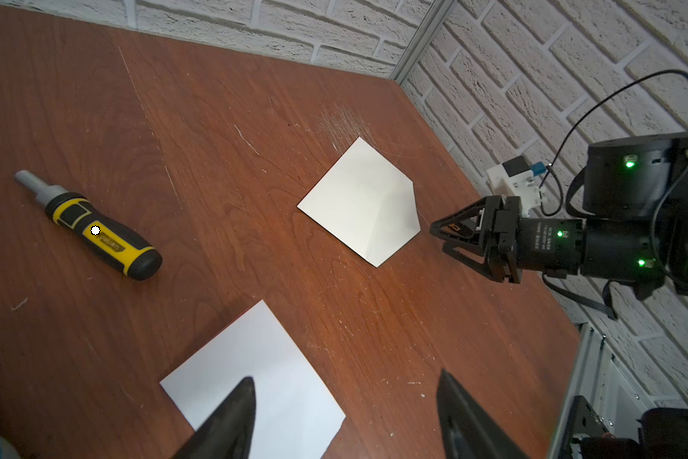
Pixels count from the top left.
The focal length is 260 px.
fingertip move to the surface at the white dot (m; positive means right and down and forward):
[-0.19, -0.01, 0.12]
